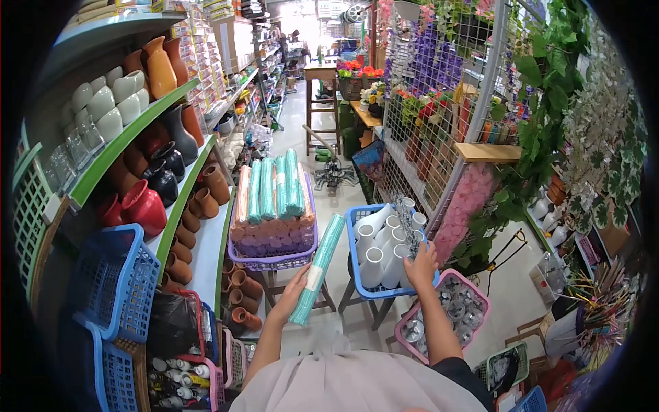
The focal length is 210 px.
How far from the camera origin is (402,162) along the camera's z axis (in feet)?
4.25

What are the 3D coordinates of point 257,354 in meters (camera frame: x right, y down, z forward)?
(-0.166, 0.328, 0.348)

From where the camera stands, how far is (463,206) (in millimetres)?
729

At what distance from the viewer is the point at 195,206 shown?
3.360 feet

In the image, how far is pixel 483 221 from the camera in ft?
2.37

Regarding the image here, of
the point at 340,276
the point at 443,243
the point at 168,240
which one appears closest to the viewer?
the point at 168,240

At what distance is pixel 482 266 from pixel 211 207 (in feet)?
5.88

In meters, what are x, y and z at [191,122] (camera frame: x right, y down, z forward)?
(-0.675, -0.385, 0.768)

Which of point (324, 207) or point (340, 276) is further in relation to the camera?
point (324, 207)

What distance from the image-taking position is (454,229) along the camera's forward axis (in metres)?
0.79

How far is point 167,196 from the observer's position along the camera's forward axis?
0.60m

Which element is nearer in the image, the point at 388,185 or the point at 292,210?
the point at 292,210

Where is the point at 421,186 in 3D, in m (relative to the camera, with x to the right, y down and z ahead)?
(0.485, -0.100, 1.103)

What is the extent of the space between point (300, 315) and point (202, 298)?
0.64 meters

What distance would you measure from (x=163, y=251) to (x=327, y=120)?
14.190ft

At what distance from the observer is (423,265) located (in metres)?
0.51

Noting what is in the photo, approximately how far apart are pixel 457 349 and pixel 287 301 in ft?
1.33

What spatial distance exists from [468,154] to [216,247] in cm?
116.6

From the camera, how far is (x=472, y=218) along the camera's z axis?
2.445 ft

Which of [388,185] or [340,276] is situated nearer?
[340,276]

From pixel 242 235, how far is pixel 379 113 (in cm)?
158.4

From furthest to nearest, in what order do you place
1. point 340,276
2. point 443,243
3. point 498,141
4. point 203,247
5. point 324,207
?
point 324,207 > point 340,276 > point 203,247 > point 443,243 > point 498,141

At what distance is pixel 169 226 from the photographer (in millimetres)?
546
